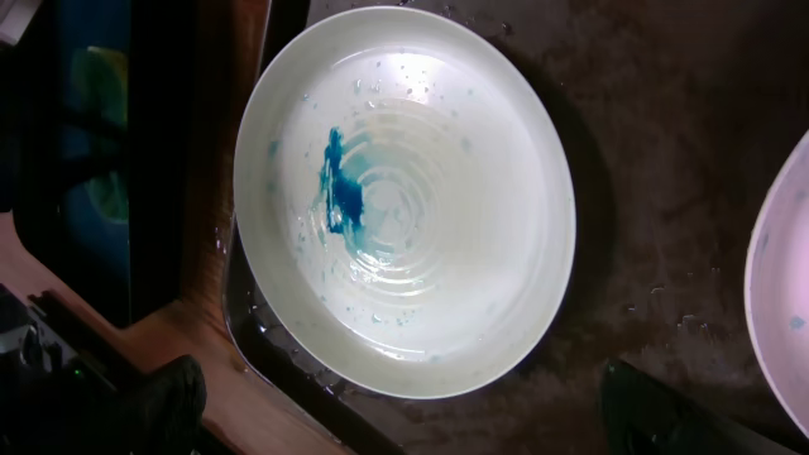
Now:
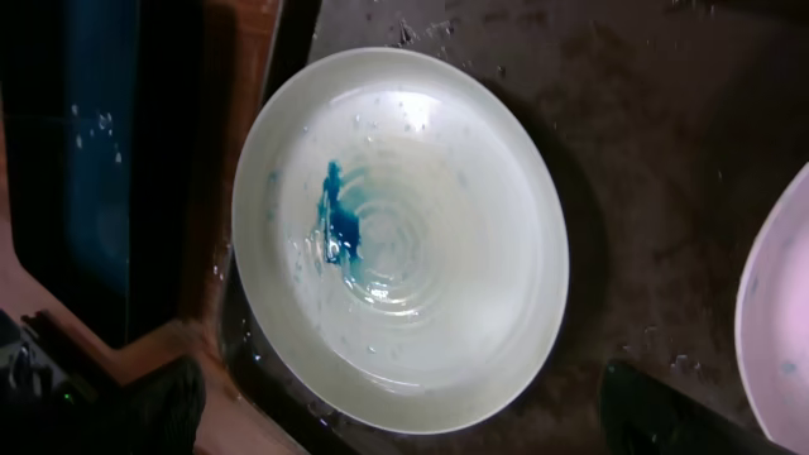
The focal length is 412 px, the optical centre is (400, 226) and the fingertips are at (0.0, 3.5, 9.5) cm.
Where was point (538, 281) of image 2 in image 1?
[543, 248]
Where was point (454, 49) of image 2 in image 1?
[457, 7]
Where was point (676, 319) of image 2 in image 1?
[684, 278]
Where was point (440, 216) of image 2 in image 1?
[444, 182]
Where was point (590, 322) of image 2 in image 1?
[596, 285]
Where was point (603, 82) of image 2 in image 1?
[612, 36]
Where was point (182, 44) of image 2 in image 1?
[177, 11]
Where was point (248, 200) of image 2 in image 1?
[249, 171]
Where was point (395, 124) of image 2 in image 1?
[397, 88]
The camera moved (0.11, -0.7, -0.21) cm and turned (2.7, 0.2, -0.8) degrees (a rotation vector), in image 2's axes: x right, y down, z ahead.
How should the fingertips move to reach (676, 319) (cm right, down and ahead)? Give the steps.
In image 1: (684, 278)
Lens distortion: small
Corrected for the turn = (684, 278) rotated by (-2.7, -0.2, 0.8) degrees = (683, 302)
Parallax in y = 302 − 319 = -17 px
Pixels from centre = 302 − 226 = 76 px
Depth = (focal length × move down − pixels from centre × move ahead) ÷ parallax = (412 × (-0.7) − 76 × (-0.21)) ÷ (-17) = (-288.4 − (-15.96)) ÷ (-17) = -272.44 ÷ (-17) = 16.0 cm
Right of the camera ≈ 10.9 cm
Down from the camera ≈ 3.7 cm
Offset = (right, down, depth) − fingertips = (10.9, 3.7, 16.0) − (0.0, 3.5, 9.5) = (10.9, 0.2, 6.5) cm
Between the fingers? no
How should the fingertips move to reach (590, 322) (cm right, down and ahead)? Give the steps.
In image 1: (596, 285)
Lens distortion: small, but there's too little parallax to triangulate reliably
Depth by eye ≈ 17.2 cm
Right of the camera = (x − centre x) × depth ÷ focal length = (590 − 400) × 17.2 ÷ 412 = 7.9 cm
Down from the camera = (y − centre y) × depth ÷ focal length = (322 − 226) × 17.2 ÷ 412 = 4.0 cm
Offset = (right, down, depth) − fingertips = (7.9, 4.0, 17.2) − (0.0, 3.5, 9.5) = (7.9, 0.5, 7.7) cm
Between the fingers? no
